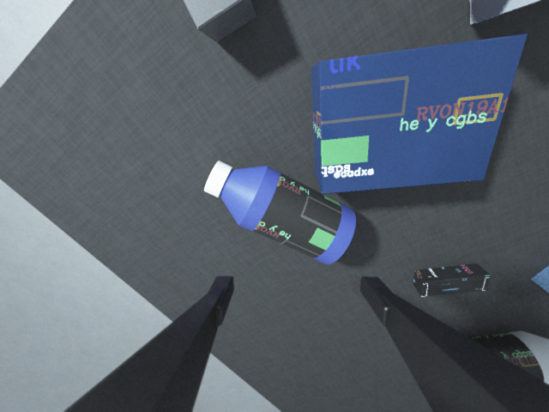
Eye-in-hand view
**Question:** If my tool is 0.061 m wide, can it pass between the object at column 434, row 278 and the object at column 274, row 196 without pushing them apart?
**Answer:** Yes

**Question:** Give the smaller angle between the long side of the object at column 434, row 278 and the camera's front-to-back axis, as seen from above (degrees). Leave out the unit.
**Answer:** 75

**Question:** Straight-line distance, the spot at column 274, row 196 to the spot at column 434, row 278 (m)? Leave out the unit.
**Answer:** 0.217

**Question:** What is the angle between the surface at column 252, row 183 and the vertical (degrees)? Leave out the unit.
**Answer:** 36

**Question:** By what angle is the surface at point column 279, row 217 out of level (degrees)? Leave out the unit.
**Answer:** 11

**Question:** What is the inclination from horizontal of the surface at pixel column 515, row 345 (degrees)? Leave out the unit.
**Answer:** 89

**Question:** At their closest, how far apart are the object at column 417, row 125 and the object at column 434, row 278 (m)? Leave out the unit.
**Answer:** 0.132

